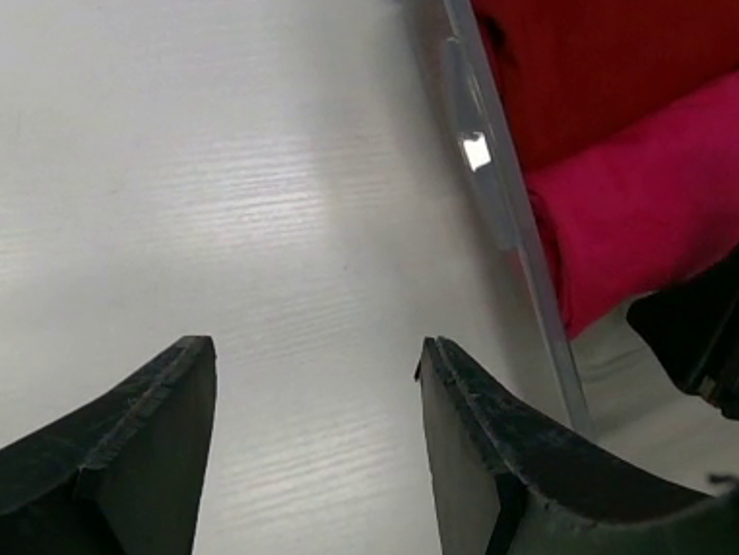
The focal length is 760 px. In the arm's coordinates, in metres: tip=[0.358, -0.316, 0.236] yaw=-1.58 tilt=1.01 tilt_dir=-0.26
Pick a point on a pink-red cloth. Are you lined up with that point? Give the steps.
Pink-red cloth: pixel (637, 214)
Where the gripper would land if lowered vertically: (164, 337)
Offset right in the picture ≈ 0.221 m
Offset up in the picture ≈ 0.058 m
Picture right, in the arm's axes = (cos(yaw), sin(yaw)) = (cos(-1.58), sin(-1.58)) = (-0.009, -1.000)
Picture up, in the arm's axes = (-sin(yaw), cos(yaw)) = (1.000, -0.009)
Move = offset right × picture right + offset up × picture up = 0.221 × (-0.009, -1.000) + 0.058 × (1.000, -0.009) = (0.056, -0.222) m
Goal = tip + move = (0.358, -0.316) + (0.056, -0.222) = (0.414, -0.538) m
Length of the move = √(0.056² + (-0.222)²) = 0.229 m
Lined up (within 0.02 m)? 0.229 ≥ 0.02, so no
